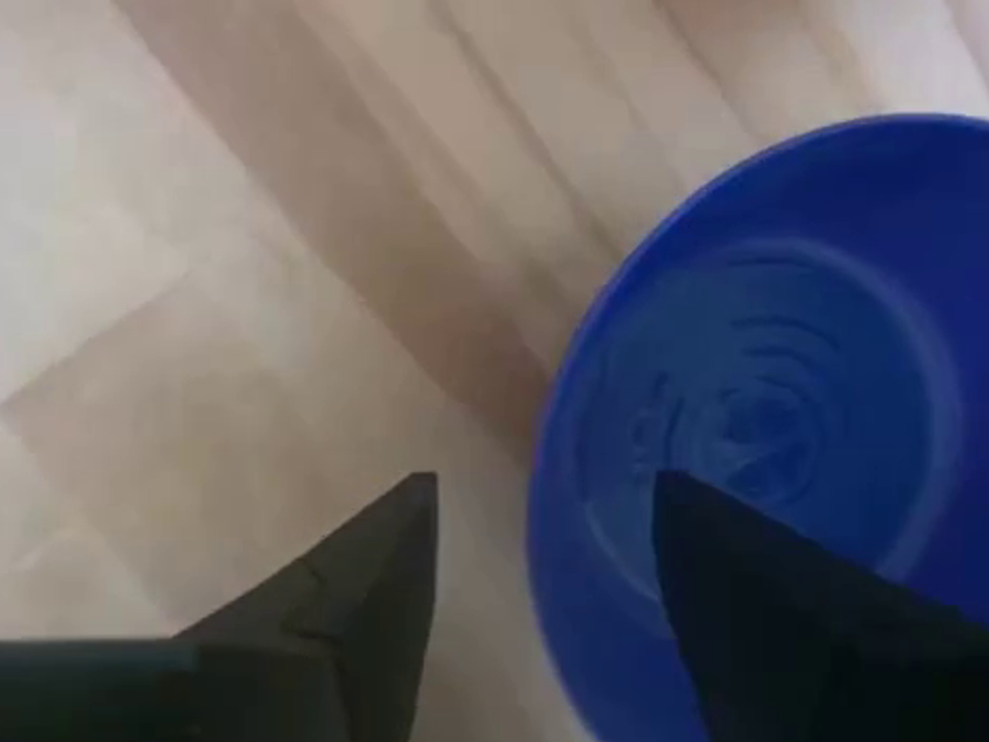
If the end effector should aim straight at the blue bowl @ <855, 399>, what in-plane move is needed? (in centimetres)
=> 6.9 centimetres right and 0.0 centimetres up, then it's aligned.
What advance is still needed to bring the fingertips level with the blue bowl @ <855, 399>? (in centimetres)
=> 4.2 centimetres more.
